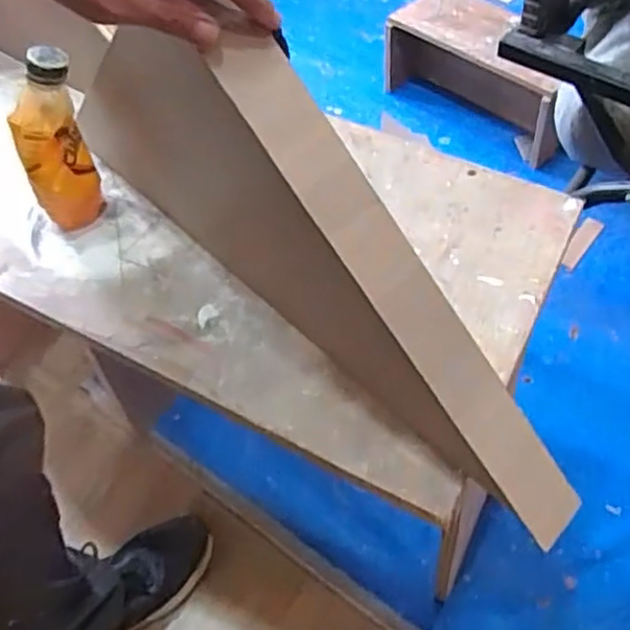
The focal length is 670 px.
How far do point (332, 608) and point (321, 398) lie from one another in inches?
23.18

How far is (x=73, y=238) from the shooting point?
679 mm

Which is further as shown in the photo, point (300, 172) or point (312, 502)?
point (312, 502)

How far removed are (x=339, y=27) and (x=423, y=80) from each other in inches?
15.54

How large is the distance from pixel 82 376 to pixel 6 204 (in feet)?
1.942

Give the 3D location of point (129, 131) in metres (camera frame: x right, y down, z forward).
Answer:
(-0.174, -0.183, 0.665)

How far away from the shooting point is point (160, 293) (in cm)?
63.7

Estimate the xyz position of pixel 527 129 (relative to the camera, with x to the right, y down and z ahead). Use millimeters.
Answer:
(520, -454, 1529)

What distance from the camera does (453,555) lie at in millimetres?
1009

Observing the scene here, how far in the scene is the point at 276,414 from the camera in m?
0.555

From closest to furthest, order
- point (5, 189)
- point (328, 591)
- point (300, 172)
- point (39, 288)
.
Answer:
point (300, 172), point (39, 288), point (5, 189), point (328, 591)

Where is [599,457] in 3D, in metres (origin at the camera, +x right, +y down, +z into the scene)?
(0.470, 0.225, 1.106)

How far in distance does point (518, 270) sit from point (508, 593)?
567 mm

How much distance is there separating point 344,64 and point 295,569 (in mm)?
1192

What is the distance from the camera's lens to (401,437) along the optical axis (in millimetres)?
539

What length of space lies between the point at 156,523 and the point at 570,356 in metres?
0.719

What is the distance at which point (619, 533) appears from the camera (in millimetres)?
1033

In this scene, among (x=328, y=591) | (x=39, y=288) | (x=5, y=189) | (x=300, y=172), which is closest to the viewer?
(x=300, y=172)

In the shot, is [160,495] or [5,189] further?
[160,495]

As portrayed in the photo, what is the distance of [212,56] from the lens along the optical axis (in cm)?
37.7

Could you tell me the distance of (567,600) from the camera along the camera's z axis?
0.984 m

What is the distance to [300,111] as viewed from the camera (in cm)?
40.6
